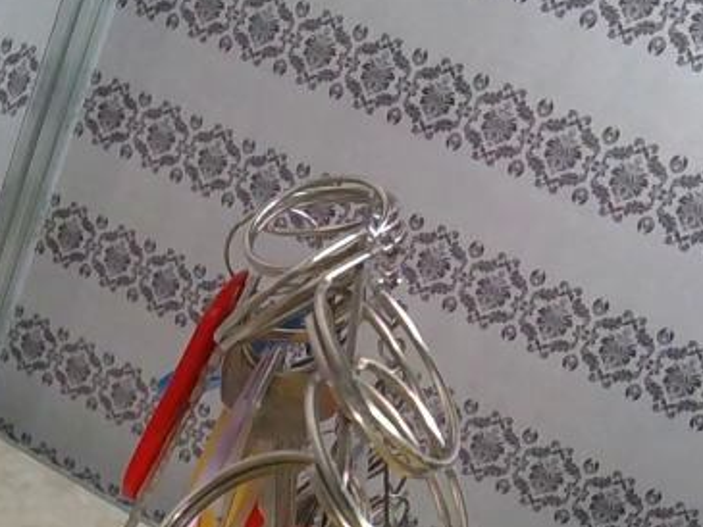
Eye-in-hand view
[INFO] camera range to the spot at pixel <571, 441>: 694 mm
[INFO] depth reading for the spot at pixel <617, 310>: 680 mm
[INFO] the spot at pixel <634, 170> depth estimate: 669 mm
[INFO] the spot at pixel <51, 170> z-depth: 784 mm
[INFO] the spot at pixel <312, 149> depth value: 729 mm
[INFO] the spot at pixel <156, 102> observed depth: 761 mm
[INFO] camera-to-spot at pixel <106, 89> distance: 772 mm
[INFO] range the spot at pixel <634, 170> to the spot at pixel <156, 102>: 452 mm
